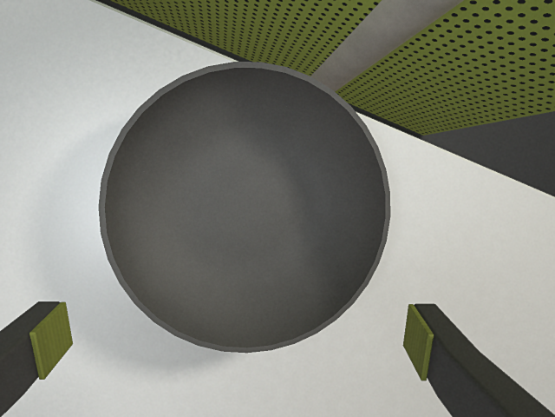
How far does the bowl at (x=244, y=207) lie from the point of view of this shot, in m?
~0.230 m.
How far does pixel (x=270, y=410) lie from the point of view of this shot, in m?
~0.249 m.
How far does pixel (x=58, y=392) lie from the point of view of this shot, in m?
~0.227 m.
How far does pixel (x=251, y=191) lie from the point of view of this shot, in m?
~0.230 m.
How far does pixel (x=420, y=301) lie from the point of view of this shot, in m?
~0.259 m.
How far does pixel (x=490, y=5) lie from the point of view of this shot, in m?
~0.402 m.
